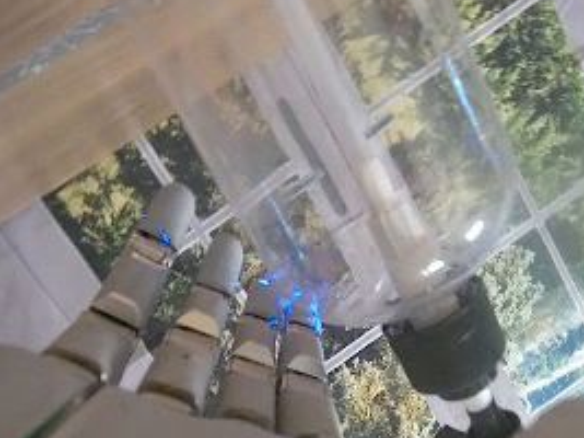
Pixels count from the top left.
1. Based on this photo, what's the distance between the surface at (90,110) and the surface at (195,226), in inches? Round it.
7 in.
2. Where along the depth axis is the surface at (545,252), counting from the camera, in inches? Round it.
22 in.
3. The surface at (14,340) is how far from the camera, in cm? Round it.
52 cm.
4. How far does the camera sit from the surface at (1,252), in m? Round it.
0.52 m.
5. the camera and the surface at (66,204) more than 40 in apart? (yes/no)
No.
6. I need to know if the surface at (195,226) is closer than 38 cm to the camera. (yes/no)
No.
